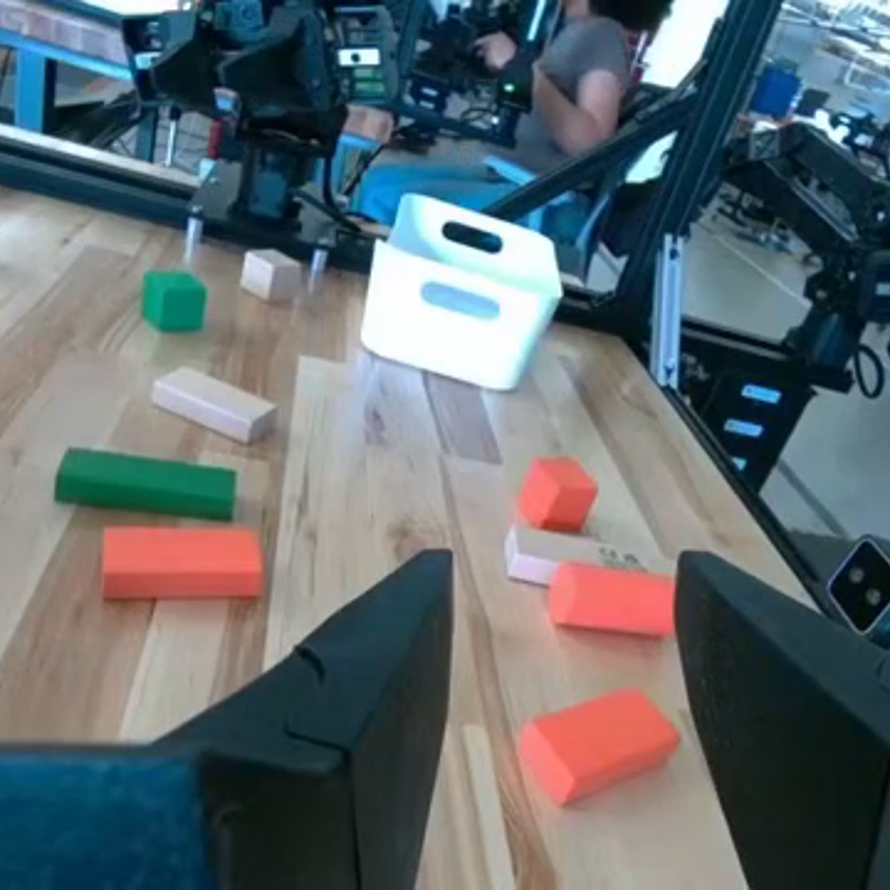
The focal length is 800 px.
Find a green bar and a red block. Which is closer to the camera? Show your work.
Green bar: pixel (100, 480), depth ≈ 35.2 cm
Red block: pixel (601, 740), depth ≈ 31.0 cm
Compare the depths: 31.0 < 35.2
Closer to the camera: red block
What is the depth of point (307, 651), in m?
0.075
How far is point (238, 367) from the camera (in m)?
0.506
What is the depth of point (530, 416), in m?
0.578
